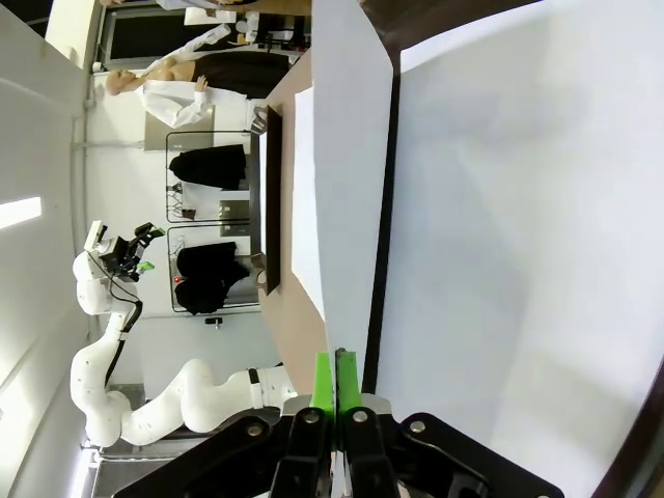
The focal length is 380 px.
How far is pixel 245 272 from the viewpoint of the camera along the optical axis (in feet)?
15.99

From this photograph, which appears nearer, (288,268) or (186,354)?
(288,268)

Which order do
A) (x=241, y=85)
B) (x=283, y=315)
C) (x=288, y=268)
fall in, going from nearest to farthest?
(x=288, y=268) → (x=283, y=315) → (x=241, y=85)

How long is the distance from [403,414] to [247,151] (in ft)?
14.48

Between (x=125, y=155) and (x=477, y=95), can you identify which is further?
(x=125, y=155)

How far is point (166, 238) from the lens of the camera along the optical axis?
4365 mm

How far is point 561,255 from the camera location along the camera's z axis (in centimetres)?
13.1

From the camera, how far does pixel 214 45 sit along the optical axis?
2.23 metres

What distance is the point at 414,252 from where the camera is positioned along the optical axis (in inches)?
9.70

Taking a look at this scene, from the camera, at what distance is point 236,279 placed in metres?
4.82

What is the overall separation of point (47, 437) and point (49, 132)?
2.80 metres

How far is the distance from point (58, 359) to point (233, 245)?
8.437 feet

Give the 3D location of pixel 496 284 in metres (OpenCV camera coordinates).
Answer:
(0.079, 0.012, 0.171)

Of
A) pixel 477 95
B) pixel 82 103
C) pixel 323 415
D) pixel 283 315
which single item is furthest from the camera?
pixel 82 103

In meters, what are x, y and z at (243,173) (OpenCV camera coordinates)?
(-1.065, -1.022, 4.239)

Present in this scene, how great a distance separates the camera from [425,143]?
8.84 inches

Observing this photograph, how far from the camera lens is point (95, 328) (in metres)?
4.10

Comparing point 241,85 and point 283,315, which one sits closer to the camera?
point 283,315

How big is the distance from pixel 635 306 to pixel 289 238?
587mm

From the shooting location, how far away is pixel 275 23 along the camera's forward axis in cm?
262.9

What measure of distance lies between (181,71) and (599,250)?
7.932 feet

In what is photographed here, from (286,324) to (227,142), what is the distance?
13.212 feet

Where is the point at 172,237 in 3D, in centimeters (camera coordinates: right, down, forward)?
(-201.5, -29.6, 438.7)
